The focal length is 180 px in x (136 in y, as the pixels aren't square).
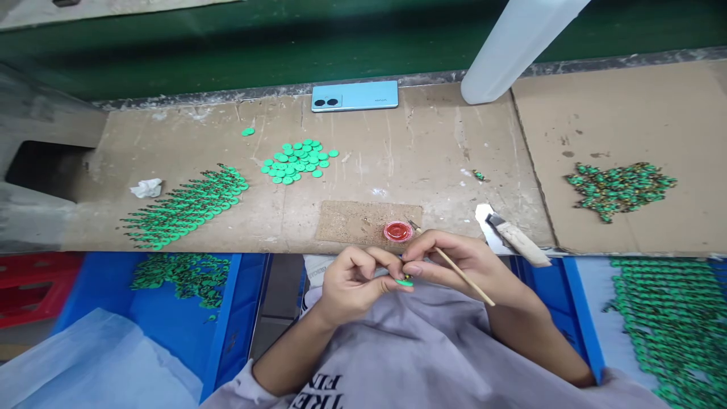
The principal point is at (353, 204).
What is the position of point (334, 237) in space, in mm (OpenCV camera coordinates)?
(-30, 69, 286)

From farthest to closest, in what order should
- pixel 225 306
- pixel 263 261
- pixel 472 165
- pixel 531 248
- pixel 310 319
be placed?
pixel 263 261
pixel 225 306
pixel 472 165
pixel 531 248
pixel 310 319

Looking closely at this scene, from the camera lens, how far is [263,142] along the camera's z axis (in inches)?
13.46

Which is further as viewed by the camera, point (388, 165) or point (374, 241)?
point (388, 165)

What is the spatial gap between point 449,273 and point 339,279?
4.06 inches

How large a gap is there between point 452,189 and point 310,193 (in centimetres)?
23.4

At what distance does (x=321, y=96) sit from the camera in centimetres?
34.3

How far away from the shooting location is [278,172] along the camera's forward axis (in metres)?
0.321

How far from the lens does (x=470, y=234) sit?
0.888 feet

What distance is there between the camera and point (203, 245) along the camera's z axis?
31.1 centimetres

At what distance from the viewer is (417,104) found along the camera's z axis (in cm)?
33.0

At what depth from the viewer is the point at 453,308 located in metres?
0.309

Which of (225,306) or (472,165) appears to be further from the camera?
(225,306)

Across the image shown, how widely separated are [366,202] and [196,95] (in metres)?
0.472

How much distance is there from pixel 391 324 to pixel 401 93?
53.6 centimetres

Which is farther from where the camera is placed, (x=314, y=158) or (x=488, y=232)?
(x=314, y=158)

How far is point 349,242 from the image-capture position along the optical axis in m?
0.283

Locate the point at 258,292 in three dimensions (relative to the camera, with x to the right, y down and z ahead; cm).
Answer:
(-26.1, 31.8, 49.1)

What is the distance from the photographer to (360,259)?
174 mm

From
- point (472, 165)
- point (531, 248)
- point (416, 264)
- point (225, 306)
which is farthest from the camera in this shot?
point (225, 306)

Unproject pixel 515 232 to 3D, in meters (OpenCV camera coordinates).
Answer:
(0.229, 0.052, 0.256)

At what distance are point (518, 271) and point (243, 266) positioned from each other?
0.685m

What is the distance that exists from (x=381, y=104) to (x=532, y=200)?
32.7cm
